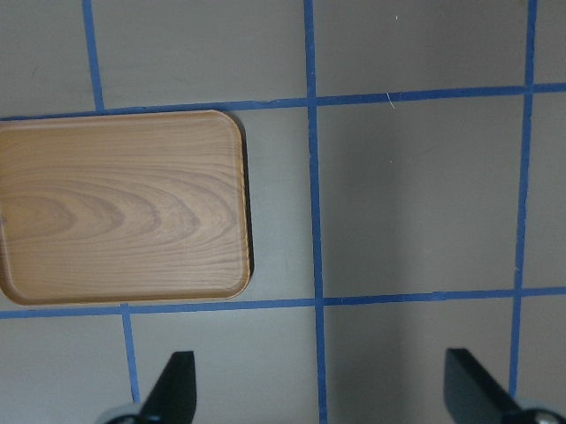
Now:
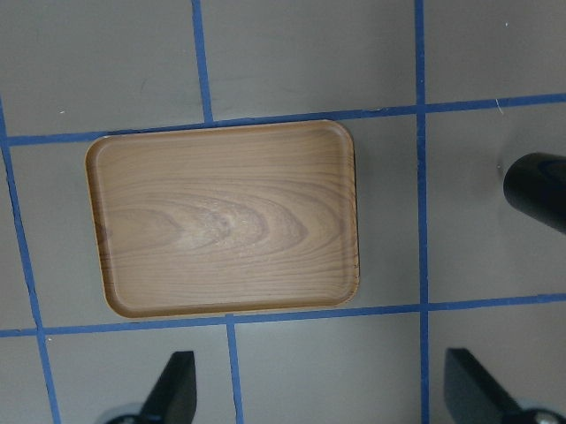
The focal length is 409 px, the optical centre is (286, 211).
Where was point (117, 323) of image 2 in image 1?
[11, 310]
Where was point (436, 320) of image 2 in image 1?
[331, 315]
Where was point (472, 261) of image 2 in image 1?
[366, 257]
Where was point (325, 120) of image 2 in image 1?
[212, 110]
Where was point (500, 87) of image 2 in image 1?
[390, 82]
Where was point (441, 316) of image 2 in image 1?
[336, 311]
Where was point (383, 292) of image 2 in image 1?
[277, 286]
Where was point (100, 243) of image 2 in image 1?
out of view
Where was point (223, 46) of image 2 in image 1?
[112, 34]
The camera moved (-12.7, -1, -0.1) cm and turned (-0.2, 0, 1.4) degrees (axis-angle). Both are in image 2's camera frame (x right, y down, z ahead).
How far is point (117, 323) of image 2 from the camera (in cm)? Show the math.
Same point in image 1: (11, 310)
Lens distortion: small
Without the rotation = (11, 310) rotated by (0.2, 0, -1.4) degrees = (14, 315)
Shift in x = 14 - 117 = -103 px
Pixels from centre = 14 - 286 = -272 px
Depth = (focal length × move right - pixels from centre × move ahead) / shift = (409 × (-12.7) - (-272) × (-0.1)) / (-103) = (-5194.3 - 27.2) / (-103) = -5221.5 / (-103) = 50.7 cm
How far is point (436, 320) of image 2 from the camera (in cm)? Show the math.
Same point in image 1: (331, 315)
Lens distortion: small
Without the rotation = (331, 315) rotated by (0.2, 0, -1.4) degrees = (333, 312)
Shift in x = 333 - 436 = -103 px
Pixels from centre = 333 - 286 = 47 px
Depth = (focal length × move right - pixels from centre × move ahead) / shift = (409 × (-12.7) - 47 × (-0.1)) / (-103) = (-5194.3 - (-4.7)) / (-103) = -5189.6 / (-103) = 50.4 cm
